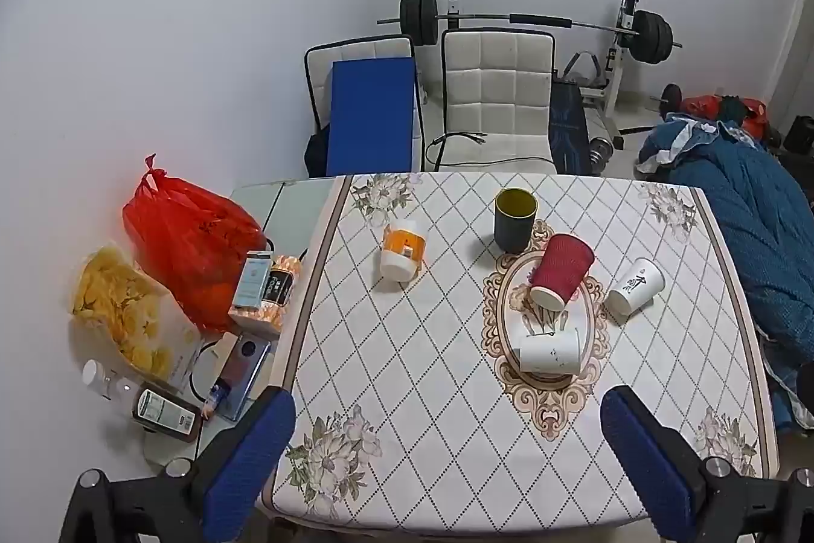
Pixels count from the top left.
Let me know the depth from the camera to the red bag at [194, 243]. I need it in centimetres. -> around 54.3 cm
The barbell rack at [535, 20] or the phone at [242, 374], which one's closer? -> the phone
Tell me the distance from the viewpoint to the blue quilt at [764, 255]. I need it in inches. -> around 40.9 in
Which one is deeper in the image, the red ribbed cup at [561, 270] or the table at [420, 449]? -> the red ribbed cup
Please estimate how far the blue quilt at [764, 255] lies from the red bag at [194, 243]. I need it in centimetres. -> around 174.7 cm
